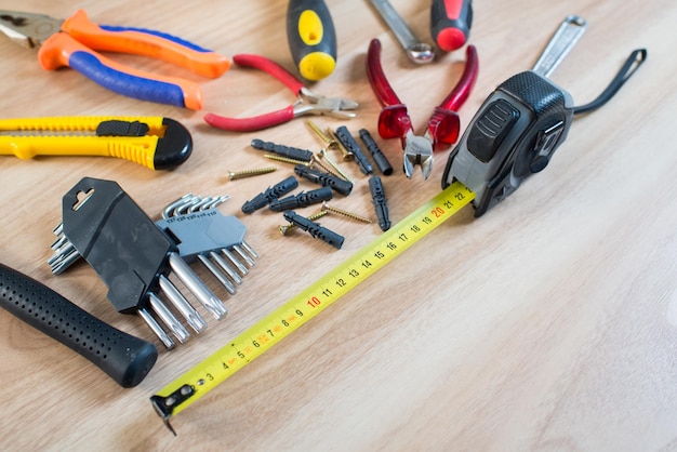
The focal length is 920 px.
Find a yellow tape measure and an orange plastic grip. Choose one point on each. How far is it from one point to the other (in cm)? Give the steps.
Yellow tape measure: at (309, 302), depth ≈ 51.1 cm
Orange plastic grip: at (146, 44), depth ≈ 63.2 cm
Offset across the image ≈ 20.2 cm
Depth offset = 63.2 - 51.1 = 12.1 cm
Distance = sqrt(offset across the image^2 + depth offset^2) = sqrt(20.2^2 + 12.1^2) = 23.5 cm
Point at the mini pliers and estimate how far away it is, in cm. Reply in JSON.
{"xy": [286, 113], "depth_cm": 60.2}
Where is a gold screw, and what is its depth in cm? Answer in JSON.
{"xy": [344, 213], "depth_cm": 56.1}
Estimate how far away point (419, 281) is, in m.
0.530
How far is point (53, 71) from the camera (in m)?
0.639
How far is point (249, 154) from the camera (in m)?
0.593
